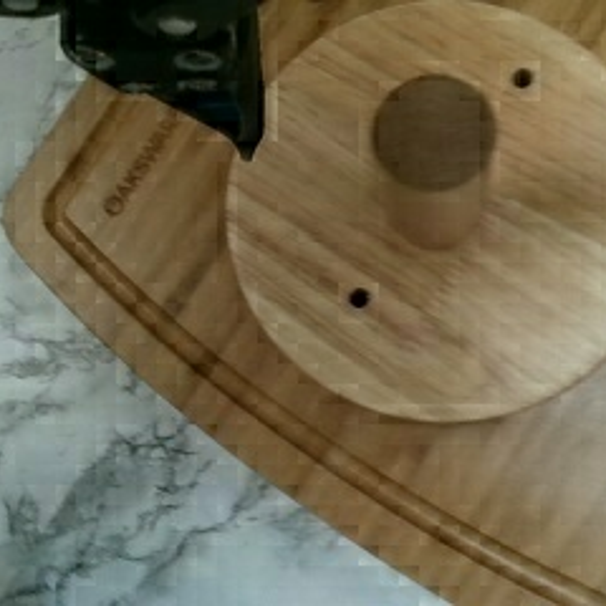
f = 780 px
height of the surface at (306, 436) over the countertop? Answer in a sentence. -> The surface at (306, 436) is 1.8 cm above the countertop.
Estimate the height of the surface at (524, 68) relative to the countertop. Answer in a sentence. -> The surface at (524, 68) is 4.0 cm above the countertop.
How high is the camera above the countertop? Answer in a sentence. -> The lens's height over the countertop is 29.5 cm.
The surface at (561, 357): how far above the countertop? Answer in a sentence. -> Relative to the countertop, the height of the surface at (561, 357) is 4.0 cm.
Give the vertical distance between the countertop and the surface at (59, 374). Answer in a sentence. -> Measured up from the countertop, the surface at (59, 374) is at 0.0 cm.
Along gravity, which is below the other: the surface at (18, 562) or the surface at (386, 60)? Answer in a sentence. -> The one that's lower is the surface at (18, 562).
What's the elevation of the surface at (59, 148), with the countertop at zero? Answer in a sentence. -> The surface at (59, 148) is 1.8 cm above the countertop.
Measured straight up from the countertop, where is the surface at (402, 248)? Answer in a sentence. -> The surface at (402, 248) is 4.1 cm above the countertop.
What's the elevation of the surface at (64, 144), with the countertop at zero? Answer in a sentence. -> Relative to the countertop, the height of the surface at (64, 144) is 1.8 cm.
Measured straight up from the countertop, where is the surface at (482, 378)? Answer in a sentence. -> Measured up from the countertop, the surface at (482, 378) is at 4.1 cm.
